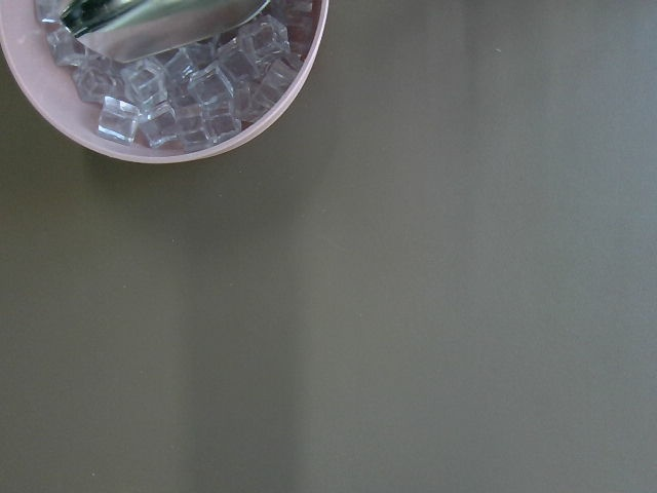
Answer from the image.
Depth reading at point (440, 69)? A rough figure will do. 14 inches
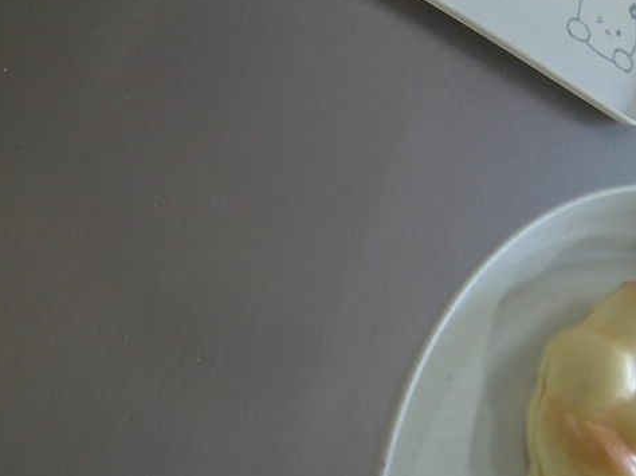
Depth reading at point (278, 288)? A rough figure will do. 12 inches
